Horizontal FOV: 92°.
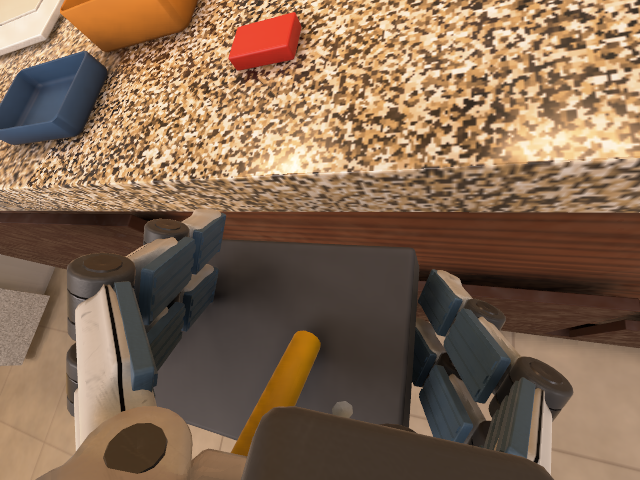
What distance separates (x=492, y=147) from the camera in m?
0.17

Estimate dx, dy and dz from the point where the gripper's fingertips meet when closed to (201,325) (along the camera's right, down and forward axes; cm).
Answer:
(-5.9, 1.8, 0.9)

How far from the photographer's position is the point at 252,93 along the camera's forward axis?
0.813ft

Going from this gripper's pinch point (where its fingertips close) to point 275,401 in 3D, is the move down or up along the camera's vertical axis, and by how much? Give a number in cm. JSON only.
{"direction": "down", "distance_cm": 2.8}

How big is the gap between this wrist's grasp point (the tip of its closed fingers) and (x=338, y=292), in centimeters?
1.4

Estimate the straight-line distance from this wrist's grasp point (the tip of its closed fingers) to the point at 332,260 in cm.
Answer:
1.8

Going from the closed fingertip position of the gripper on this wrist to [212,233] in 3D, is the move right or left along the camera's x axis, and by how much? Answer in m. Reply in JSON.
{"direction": "left", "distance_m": 0.044}

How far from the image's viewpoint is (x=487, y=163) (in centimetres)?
16.4

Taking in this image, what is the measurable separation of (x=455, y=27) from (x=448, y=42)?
1.2 centimetres

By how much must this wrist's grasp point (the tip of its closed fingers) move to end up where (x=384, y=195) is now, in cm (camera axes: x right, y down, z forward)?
(4.5, -5.6, 6.5)

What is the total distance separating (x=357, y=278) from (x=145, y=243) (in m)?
0.08

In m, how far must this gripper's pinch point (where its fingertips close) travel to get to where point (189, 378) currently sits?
0.07

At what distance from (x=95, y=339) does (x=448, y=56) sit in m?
0.23

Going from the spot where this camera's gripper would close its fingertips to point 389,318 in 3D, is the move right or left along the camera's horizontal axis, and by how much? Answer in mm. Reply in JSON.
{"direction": "right", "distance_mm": 29}

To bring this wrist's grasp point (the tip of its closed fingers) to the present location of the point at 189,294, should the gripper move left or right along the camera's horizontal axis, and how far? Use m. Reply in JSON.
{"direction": "left", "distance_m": 0.053}

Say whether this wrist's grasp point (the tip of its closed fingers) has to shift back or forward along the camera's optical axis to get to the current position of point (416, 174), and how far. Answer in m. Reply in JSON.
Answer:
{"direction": "forward", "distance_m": 0.033}

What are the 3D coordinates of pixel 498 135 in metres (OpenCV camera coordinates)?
(0.095, -0.056, 0.166)

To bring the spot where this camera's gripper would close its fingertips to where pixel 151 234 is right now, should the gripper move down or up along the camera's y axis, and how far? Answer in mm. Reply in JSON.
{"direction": "up", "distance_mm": 27}

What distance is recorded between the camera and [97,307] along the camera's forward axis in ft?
0.24

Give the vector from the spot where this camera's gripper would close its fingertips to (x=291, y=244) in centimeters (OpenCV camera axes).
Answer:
(-1.3, -2.3, 0.6)
